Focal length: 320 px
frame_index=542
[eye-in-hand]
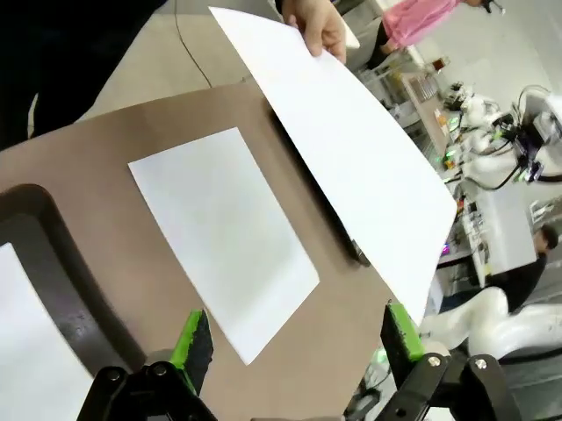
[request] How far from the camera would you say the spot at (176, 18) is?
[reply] ~1625 mm.
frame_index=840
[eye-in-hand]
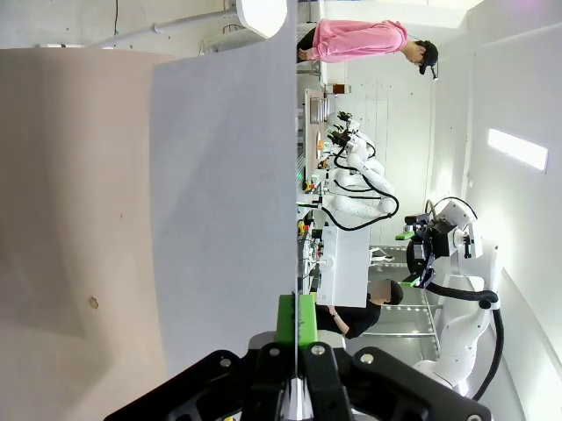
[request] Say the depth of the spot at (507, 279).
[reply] ~2357 mm.
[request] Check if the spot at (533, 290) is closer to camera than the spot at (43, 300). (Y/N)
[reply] N.
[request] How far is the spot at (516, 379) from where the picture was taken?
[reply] ~1885 mm.
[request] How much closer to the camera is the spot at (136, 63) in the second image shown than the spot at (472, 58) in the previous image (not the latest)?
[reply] 3519 mm.
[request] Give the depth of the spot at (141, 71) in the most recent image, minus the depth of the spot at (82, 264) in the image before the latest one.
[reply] 68 mm.
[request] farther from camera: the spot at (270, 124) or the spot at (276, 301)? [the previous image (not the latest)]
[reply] The spot at (270, 124).
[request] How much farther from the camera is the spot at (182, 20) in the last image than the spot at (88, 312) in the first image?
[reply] 661 mm.
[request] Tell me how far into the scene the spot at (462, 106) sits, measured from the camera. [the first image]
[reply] ~1896 mm.
